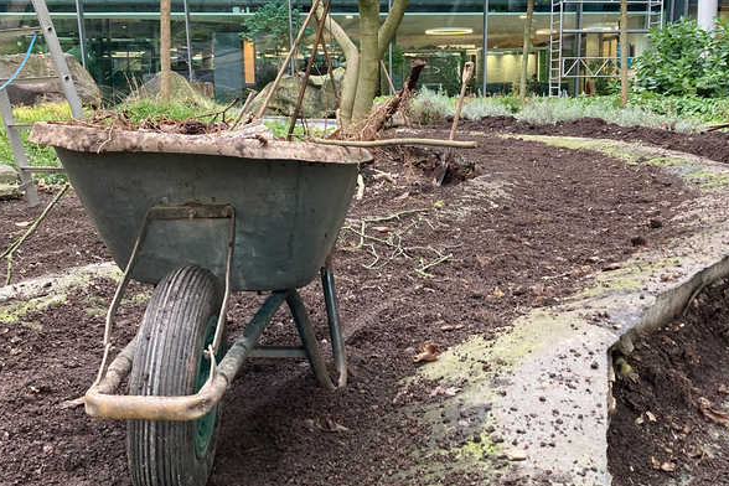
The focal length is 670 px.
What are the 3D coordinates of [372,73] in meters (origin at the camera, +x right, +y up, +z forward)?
(0.08, 1.61, 6.36)

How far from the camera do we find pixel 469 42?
17.7 m

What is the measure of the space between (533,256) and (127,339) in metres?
2.29

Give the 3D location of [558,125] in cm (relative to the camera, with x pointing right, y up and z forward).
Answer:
(314, 190, 1073)

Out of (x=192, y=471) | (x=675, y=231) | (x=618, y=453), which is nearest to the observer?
(x=192, y=471)

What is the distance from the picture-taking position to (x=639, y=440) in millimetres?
2160

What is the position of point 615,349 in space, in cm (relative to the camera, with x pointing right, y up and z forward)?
(90, -38, 237)

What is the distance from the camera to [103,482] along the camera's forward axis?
1919 mm

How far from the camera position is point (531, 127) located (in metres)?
10.9

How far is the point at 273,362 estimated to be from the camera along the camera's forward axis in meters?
2.70

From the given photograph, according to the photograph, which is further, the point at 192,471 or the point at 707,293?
the point at 707,293

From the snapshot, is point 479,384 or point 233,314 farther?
point 233,314

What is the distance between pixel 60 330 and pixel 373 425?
1.59 metres

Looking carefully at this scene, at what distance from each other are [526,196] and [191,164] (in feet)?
13.8

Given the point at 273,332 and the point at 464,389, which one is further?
the point at 273,332

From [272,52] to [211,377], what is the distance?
1689cm

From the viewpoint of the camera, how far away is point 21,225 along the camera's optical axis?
4.83 meters

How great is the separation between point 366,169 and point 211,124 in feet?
12.8

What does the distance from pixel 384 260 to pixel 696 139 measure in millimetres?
5912

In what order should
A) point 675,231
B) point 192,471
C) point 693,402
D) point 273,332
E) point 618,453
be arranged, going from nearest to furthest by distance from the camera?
point 192,471 → point 618,453 → point 693,402 → point 273,332 → point 675,231

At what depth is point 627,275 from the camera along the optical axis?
3097mm

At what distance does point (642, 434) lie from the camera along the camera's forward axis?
86.2 inches

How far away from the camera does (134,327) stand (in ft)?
9.80
